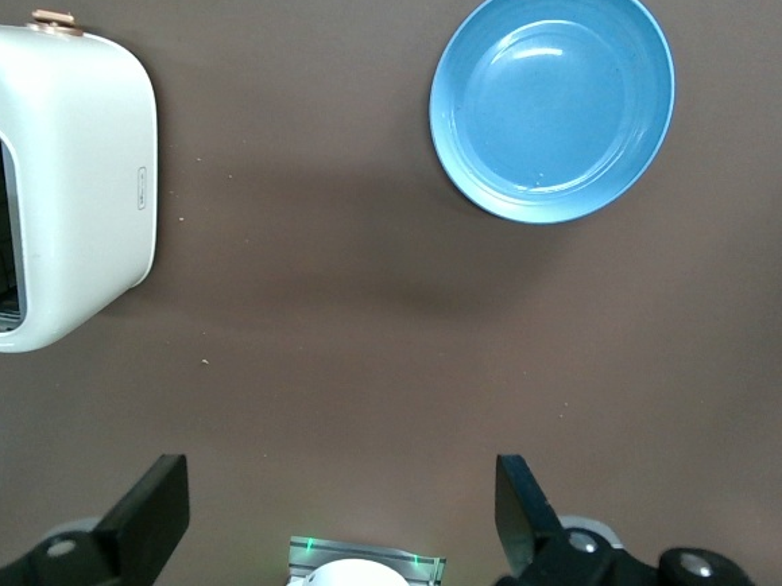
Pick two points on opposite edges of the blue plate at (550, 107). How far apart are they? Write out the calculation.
True span ≈ 19.6 cm
Edges: (432, 99), (673, 99)
Span in the image = 673 - 432 = 241 px
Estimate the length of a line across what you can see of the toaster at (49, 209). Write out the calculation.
True span ≈ 25.5 cm
Edges: (49, 12), (49, 342)
Span in the image = 342 - 12 = 330 px
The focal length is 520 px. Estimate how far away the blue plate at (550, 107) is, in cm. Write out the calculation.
Depth = focal length * true span / span in the image = 520 * 19.6 / 241 = 42.3 cm
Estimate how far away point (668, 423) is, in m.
0.564
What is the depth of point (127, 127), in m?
0.412
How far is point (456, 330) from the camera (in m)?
0.535
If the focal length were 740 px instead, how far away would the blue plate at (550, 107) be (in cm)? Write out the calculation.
Depth = focal length * true span / span in the image = 740 * 19.6 / 241 = 60.2 cm
